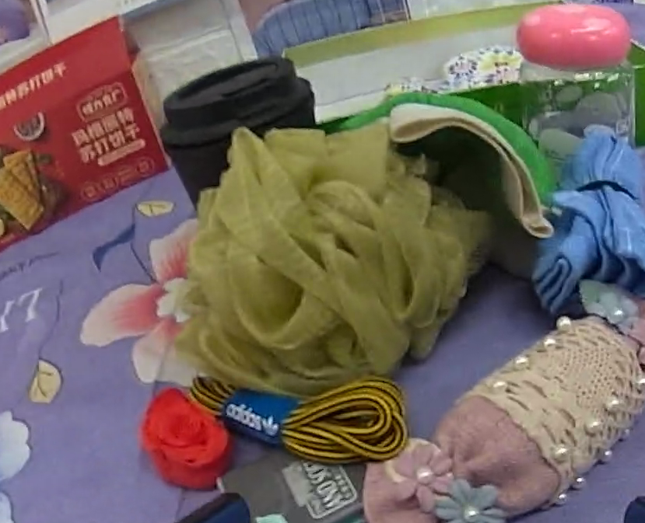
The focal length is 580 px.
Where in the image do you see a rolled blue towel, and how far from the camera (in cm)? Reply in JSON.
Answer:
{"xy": [604, 224], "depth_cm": 22.3}

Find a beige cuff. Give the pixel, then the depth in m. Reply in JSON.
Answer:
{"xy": [513, 179], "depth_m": 0.219}

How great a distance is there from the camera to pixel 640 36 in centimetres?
55.5

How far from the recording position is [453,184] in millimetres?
247

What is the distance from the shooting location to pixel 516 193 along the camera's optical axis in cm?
22.1

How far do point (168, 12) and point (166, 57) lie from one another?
5.3cm

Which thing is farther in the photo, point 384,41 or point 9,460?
point 384,41

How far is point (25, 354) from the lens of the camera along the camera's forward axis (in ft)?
1.192

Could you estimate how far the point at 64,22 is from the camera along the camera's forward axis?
1.790ft

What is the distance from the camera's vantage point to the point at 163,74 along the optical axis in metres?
0.620

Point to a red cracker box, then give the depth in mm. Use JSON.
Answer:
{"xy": [43, 153], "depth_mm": 505}

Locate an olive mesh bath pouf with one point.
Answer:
(309, 263)

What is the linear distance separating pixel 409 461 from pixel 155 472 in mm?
126

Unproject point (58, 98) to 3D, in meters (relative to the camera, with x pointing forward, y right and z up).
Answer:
(0.487, -0.249, 0.157)

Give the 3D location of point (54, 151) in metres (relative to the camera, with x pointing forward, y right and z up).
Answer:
(0.507, -0.258, 0.111)

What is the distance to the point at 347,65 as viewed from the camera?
1.794 ft

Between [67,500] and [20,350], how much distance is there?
0.523 feet

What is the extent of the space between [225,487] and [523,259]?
176 millimetres

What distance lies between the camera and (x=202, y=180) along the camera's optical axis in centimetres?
29.6

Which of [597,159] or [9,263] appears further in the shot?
[9,263]

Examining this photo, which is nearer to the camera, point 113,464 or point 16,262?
point 113,464
